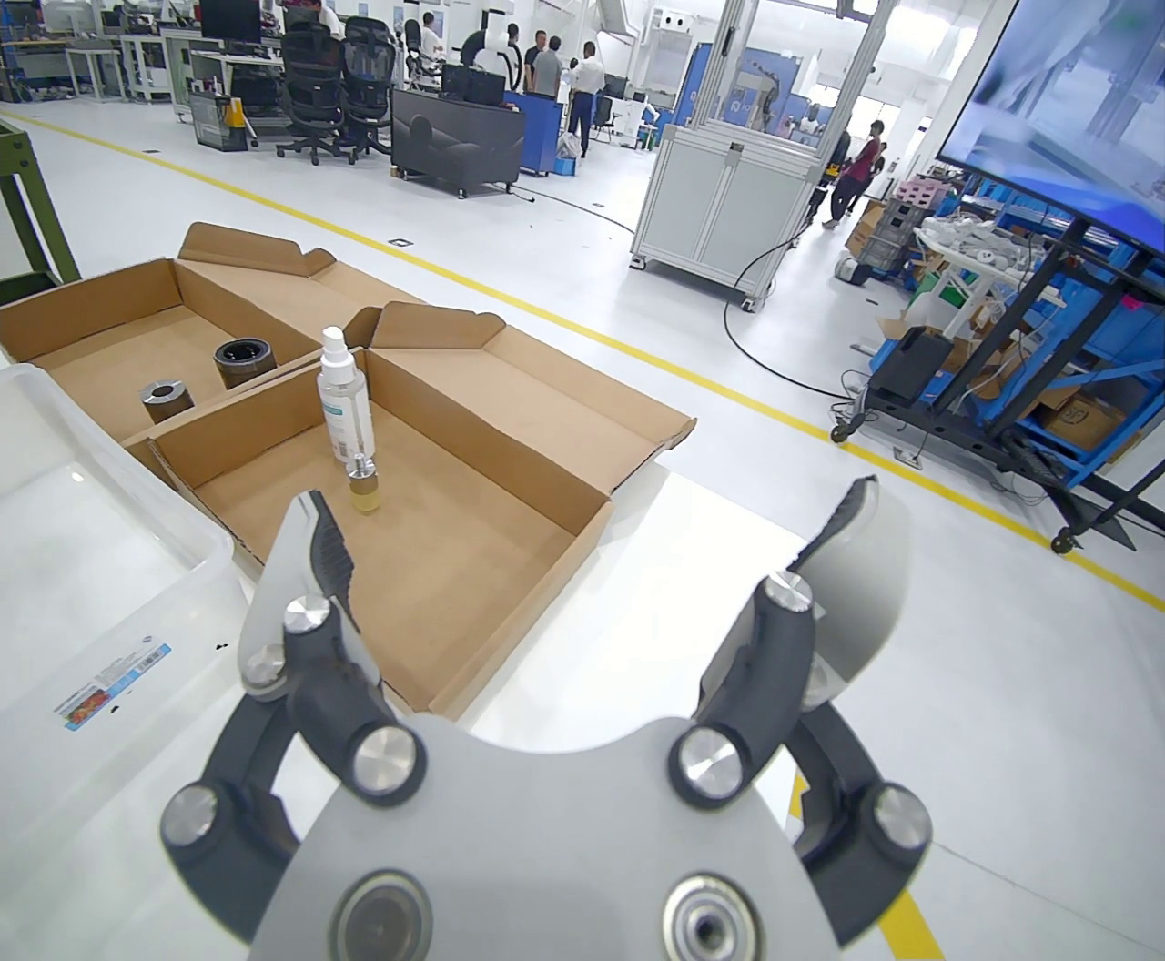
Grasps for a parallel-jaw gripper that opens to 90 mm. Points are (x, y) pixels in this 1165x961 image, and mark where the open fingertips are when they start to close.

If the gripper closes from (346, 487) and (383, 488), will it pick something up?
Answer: Yes

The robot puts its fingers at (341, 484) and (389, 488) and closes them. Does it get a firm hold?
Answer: Yes

